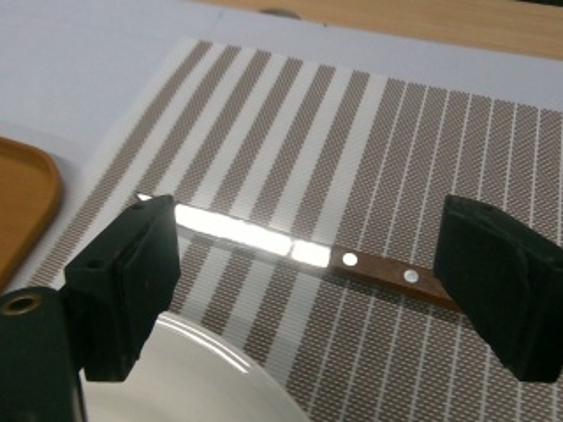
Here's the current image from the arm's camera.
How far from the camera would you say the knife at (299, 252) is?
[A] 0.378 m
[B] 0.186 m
[B] 0.186 m
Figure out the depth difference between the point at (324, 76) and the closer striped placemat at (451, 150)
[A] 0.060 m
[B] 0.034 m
[B] 0.034 m
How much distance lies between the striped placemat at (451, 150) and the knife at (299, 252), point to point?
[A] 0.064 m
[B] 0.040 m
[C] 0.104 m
[C] 0.104 m
